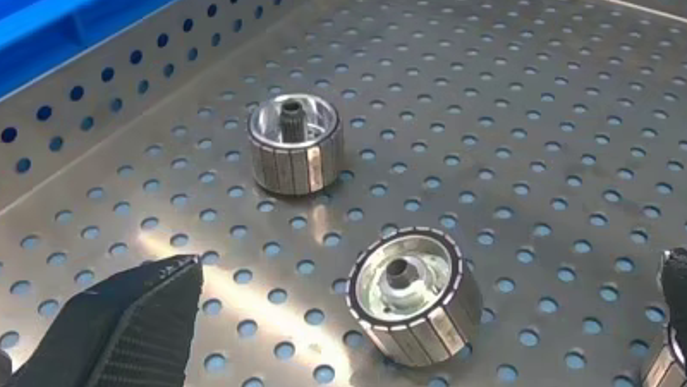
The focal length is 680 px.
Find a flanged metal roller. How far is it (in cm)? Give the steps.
Pixel: (414, 293)
Edges: (383, 240), (449, 356)
Apparent size = √((449 - 383)² + (356 - 240)²) = 133 px
True size ≈ 4.4 cm
Distance from the camera = focal length × true size / apparent size = 680 × 4.4 / 133 = 22.5 cm
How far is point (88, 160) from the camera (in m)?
0.309
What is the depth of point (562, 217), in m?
0.276
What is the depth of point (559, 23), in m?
0.388
